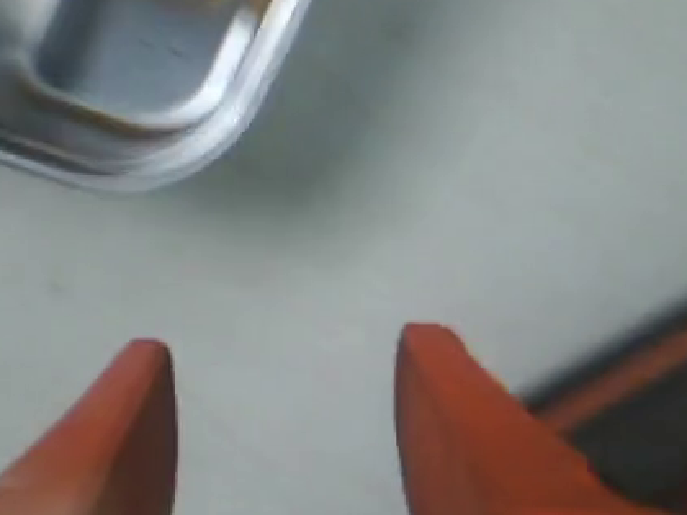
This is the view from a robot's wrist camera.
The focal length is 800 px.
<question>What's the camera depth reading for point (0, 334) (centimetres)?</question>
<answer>26.6 centimetres</answer>
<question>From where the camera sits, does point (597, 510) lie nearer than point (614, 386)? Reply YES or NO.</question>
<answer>YES</answer>
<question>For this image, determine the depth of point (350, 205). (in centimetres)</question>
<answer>26.6 centimetres</answer>
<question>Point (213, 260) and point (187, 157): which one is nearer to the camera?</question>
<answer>point (187, 157)</answer>
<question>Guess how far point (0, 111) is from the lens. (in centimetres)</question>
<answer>21.4 centimetres</answer>
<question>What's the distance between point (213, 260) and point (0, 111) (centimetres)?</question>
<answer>8.4 centimetres</answer>
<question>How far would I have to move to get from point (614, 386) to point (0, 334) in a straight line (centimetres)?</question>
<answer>20.3 centimetres</answer>
